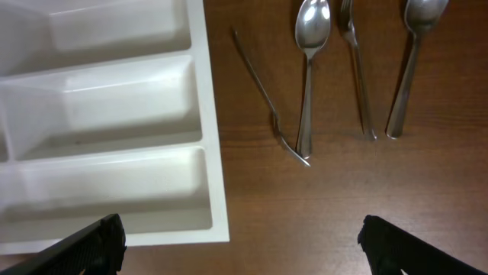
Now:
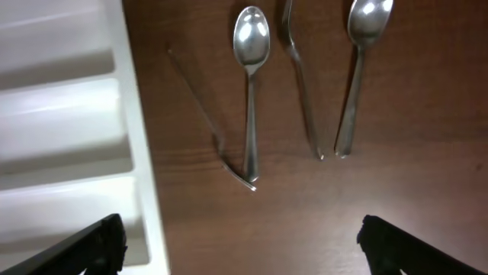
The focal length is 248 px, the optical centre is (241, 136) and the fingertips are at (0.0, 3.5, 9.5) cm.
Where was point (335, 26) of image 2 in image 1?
[392, 14]
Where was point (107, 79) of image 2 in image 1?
[182, 56]
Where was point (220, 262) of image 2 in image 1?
[271, 236]
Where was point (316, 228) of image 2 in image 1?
[364, 208]
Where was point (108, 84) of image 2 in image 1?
[182, 60]
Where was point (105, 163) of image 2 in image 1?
[170, 136]
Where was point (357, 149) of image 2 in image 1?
[407, 132]
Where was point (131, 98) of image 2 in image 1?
[204, 74]
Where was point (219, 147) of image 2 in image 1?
[276, 125]
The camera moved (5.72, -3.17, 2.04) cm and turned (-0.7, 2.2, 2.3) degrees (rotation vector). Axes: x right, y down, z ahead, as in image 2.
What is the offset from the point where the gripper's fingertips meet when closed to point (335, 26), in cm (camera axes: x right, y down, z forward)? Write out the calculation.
Match in image 1: (392, 14)
Lens distortion: small
With the camera's turn undone = (392, 14) rotated by (0.7, -2.2, -2.3) degrees = (375, 7)
Parallax in x = 375 - 335 = 40 px
Pixels from centre = 375 - 241 = 134 px
Depth = (focal length * move right - pixels from centre * move ahead) / parallax = (248 * 5.72 - 134 * 2.04) / 40 = (1418.56 - 273.36) / 40 = 1145.2 / 40 = 28.6 cm
Right of the camera: about 10.9 cm
Down from the camera: about -12.8 cm
Offset = (right, down, depth) - fingertips = (10.9, -12.8, 28.6) - (0.0, 3.5, 9.5) = (10.9, -16.3, 19.1) cm
Between the fingers? no
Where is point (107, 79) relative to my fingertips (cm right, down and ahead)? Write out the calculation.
Match in image 1: (182, 56)
Lens distortion: small
With the camera's turn undone = (182, 56) rotated by (0.7, -2.2, -2.3) degrees = (168, 54)
Parallax in x = 168 - 107 = 61 px
Pixels from centre = 168 - 241 = -73 px
Depth = (focal length * move right - pixels from centre * move ahead) / parallax = (248 * 5.72 - (-73) * 2.04) / 61 = (1418.56 - (-148.92)) / 61 = 1567.48 / 61 = 25.7 cm
Right of the camera: about -14.1 cm
Down from the camera: about -5.9 cm
Offset = (right, down, depth) - fingertips = (-14.1, -5.9, 25.7) - (0.0, 3.5, 9.5) = (-14.1, -9.4, 16.2) cm
Between the fingers? no
